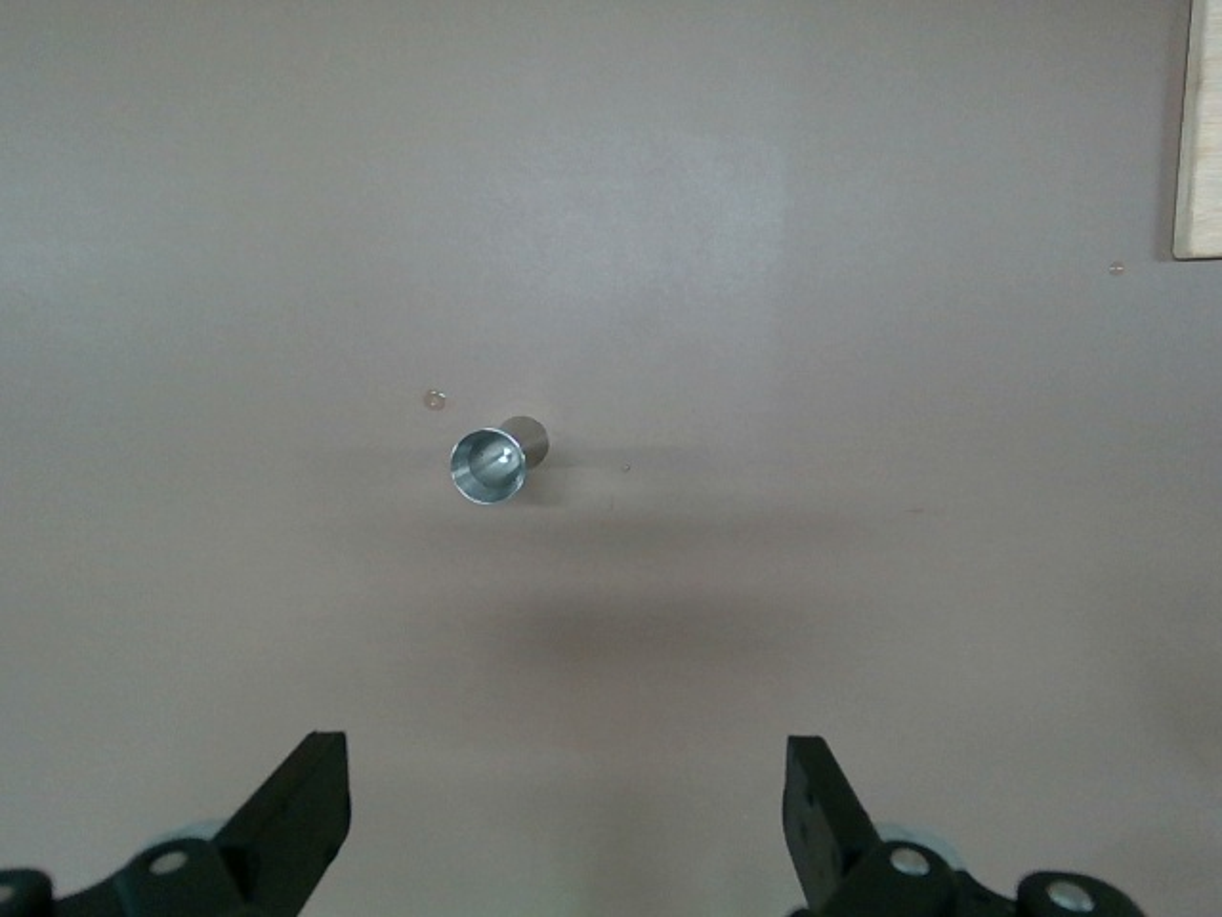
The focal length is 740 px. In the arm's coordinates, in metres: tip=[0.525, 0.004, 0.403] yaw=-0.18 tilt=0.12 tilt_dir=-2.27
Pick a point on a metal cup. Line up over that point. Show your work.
Metal cup: pixel (489, 459)
Going straight down, the gripper lands at: (635, 447)
Offset right in the picture ~ -0.090 m
Offset up in the picture ~ 0.009 m
Picture right, in the arm's axes = (cos(yaw), sin(yaw)) = (cos(-0.18), sin(-0.18)) = (0.984, -0.179)
Picture up, in the arm's axes = (-sin(yaw), cos(yaw)) = (0.179, 0.984)
Move = offset right * picture right + offset up * picture up = -0.090 * (0.984, -0.179) + 0.009 * (0.179, 0.984) = (-0.087, 0.025) m
New position = tip + move = (0.525, 0.004) + (-0.087, 0.025) = (0.438, 0.029) m
Length of the move = sqrt((-0.087)**2 + 0.025**2) = 0.091 m
Lined up already (within 0.02 m)? 0.091 >= 0.02, so no
